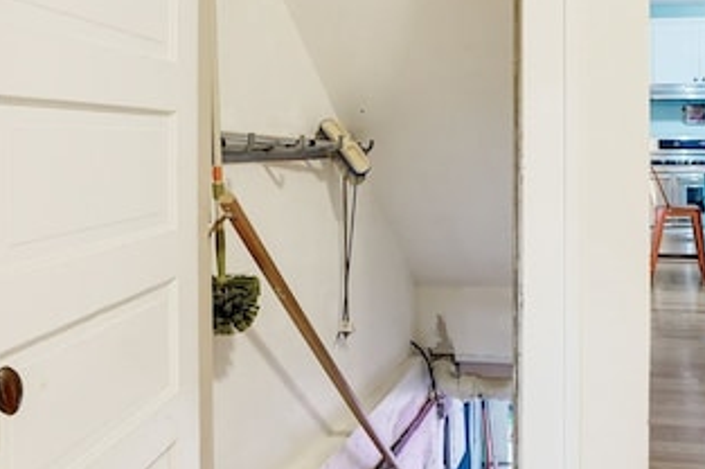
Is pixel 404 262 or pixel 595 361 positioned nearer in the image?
pixel 595 361

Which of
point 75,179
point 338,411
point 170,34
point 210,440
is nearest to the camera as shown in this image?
point 75,179

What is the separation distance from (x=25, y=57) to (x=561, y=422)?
3.70 feet

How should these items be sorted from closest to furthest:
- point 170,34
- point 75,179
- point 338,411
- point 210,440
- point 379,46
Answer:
point 75,179 → point 170,34 → point 210,440 → point 379,46 → point 338,411

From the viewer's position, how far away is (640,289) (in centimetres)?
131

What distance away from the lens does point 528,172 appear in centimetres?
131

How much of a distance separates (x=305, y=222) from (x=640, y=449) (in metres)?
1.55

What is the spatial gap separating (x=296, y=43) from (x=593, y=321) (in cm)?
157

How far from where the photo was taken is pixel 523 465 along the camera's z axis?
1.38 metres

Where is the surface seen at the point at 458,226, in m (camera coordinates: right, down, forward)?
(0.54, -0.05, 3.34)

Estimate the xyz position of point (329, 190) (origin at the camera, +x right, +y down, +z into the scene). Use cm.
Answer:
(-8, -19, 283)

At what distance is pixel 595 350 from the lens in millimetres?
1344

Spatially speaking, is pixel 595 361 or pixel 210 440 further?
pixel 210 440

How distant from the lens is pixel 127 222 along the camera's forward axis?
1.21 meters

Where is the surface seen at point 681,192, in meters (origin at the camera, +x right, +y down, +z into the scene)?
(3.24, -0.41, 6.36)

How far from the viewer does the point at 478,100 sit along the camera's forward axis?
102 inches

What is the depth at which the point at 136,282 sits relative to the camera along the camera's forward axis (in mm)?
1238

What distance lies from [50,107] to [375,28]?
5.12ft

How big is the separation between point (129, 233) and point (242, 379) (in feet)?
3.59

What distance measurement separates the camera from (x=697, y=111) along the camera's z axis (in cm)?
687

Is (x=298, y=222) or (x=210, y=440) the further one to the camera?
(x=298, y=222)

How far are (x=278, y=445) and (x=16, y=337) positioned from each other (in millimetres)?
1654

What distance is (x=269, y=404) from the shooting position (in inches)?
94.6
